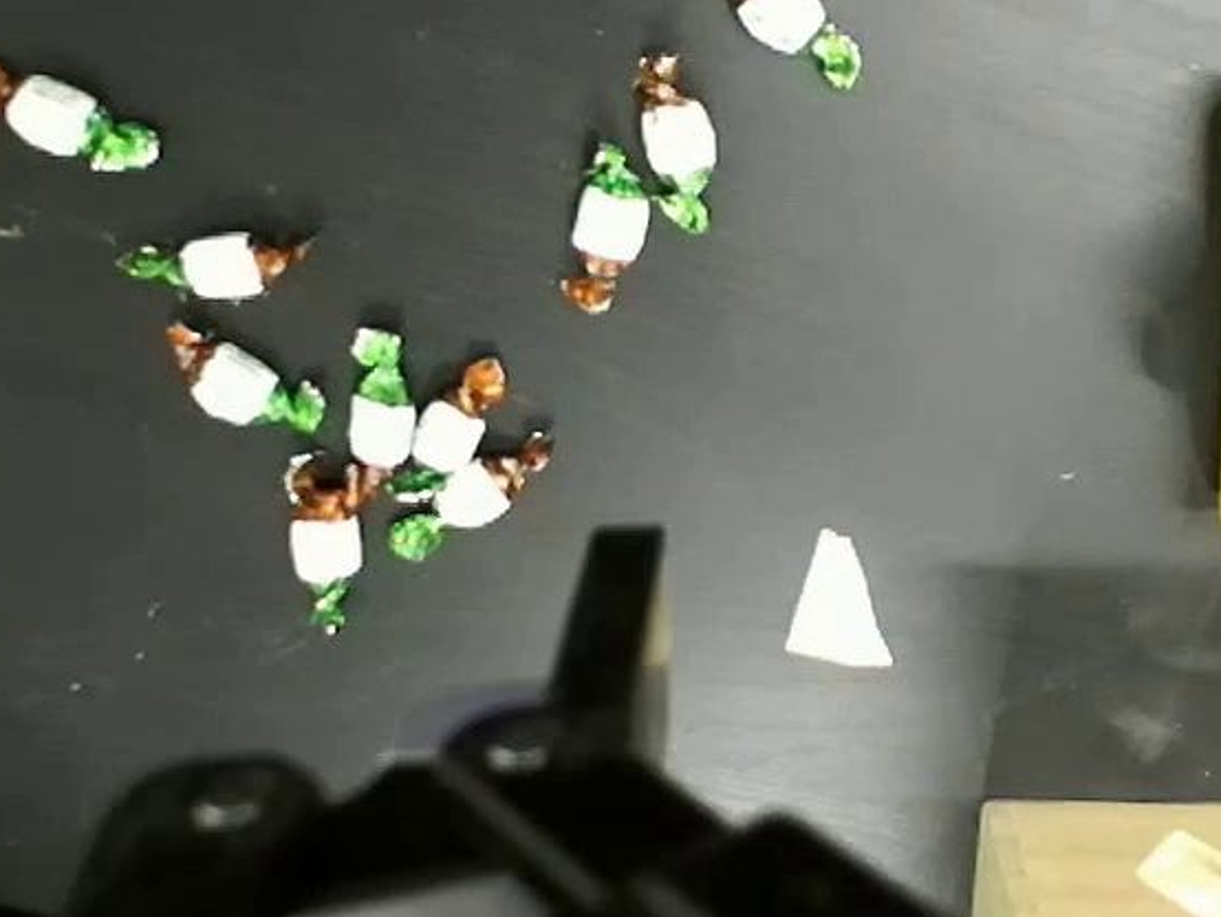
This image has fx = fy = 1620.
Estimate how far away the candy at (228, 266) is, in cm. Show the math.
True size ≈ 5.4 cm
Edges: (137, 278), (301, 258)
Apparent size = √((301 - 137)² + (278 - 258)²) = 165 px
Depth = focal length · true size / apparent size = 1620 · 5.4 / 165 = 53.0 cm
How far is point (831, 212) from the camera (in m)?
0.54
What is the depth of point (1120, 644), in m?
0.60
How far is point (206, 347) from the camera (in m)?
0.53
